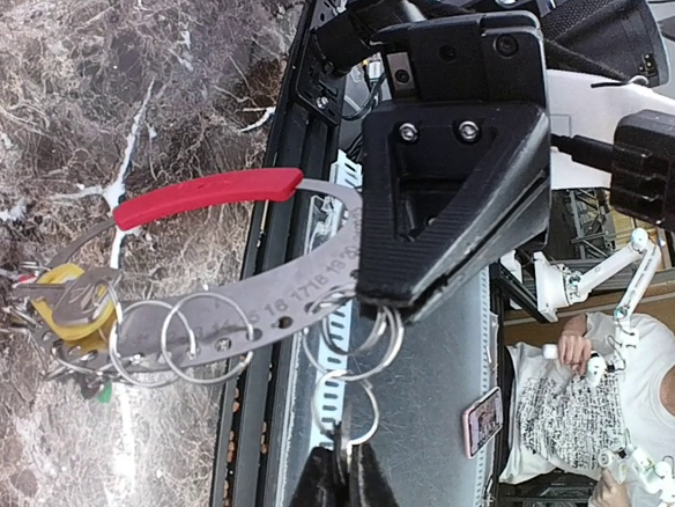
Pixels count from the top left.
> From the camera, how far is the spot at pixel (81,203)? A rough figure will do.
Roughly 21 cm
> depth of the spot at pixel (157,169)
A rough figure will do.
Roughly 26 cm
> What's the z-distance of the spot at pixel (403,20) from the camera? A rough figure will do.
Roughly 33 cm
> Report the depth value at the spot at pixel (324,491). A rough figure will do.
Roughly 7 cm
> What's the distance to the spot at pixel (596,162) from the camera position? A rough figure will do.
Roughly 12 cm
